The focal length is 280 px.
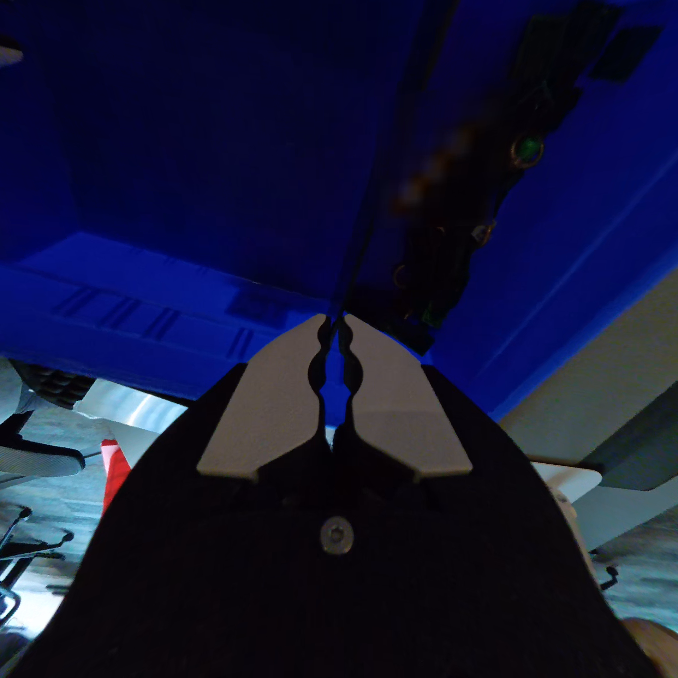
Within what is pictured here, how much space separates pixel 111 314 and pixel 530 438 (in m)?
0.403

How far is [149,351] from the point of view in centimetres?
15.6

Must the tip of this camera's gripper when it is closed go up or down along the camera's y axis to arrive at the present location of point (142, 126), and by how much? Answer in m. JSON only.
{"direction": "up", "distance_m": 0.109}

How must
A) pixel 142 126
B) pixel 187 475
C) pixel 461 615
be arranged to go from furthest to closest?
pixel 142 126 → pixel 187 475 → pixel 461 615

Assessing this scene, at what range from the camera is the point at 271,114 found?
15.4 centimetres

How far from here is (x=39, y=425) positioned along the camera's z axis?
148.3cm

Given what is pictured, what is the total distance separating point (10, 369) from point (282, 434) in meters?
0.447

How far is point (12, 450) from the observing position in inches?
18.77

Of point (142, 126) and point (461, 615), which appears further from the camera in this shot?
point (142, 126)

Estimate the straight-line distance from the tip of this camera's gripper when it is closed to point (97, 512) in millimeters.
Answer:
2862

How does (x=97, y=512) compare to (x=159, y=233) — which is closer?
(x=159, y=233)

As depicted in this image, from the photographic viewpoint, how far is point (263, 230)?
19.3 centimetres

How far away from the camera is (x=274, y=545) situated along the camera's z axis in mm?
48

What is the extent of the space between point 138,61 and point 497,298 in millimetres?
222

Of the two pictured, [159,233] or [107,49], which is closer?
[107,49]

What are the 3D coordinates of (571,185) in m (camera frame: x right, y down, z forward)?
(0.103, -0.068, 0.125)

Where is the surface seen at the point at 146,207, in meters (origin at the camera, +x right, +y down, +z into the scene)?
(-0.127, -0.087, 0.187)

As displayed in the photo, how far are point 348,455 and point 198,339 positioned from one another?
5.13 inches

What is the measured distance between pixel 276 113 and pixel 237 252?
8.7 centimetres

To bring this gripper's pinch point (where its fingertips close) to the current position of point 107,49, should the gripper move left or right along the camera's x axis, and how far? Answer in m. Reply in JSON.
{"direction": "left", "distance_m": 0.113}

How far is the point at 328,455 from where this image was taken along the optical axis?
20.6 cm

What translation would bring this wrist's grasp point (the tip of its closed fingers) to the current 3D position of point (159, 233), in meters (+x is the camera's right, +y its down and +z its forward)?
(-0.123, -0.063, 0.054)

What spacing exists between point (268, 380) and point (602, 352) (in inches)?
11.78

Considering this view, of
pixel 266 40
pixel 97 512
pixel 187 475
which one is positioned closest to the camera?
pixel 187 475

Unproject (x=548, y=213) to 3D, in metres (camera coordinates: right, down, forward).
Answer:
(0.099, -0.059, 0.134)

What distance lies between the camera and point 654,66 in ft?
0.336

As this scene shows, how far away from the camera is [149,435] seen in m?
0.338
